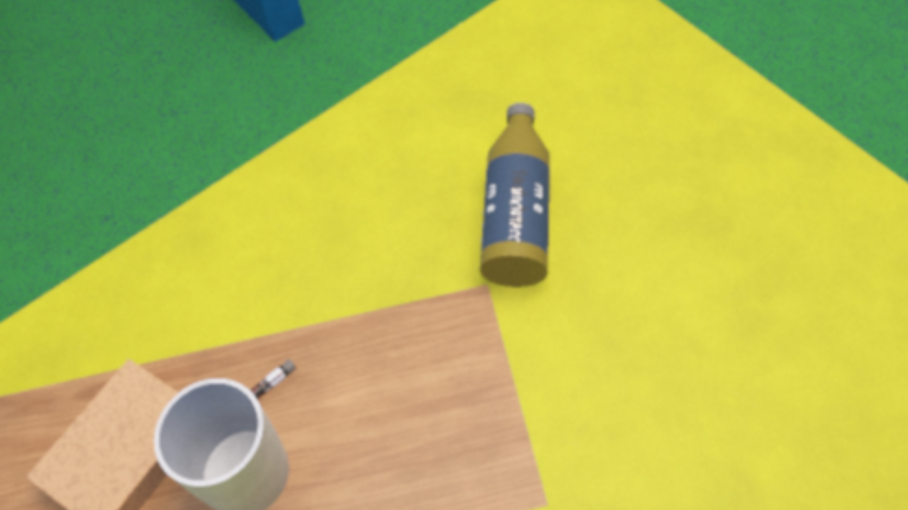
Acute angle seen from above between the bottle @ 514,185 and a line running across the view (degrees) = 86
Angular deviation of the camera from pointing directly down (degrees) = 29
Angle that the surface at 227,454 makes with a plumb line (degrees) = 89
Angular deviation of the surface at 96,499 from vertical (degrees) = 90
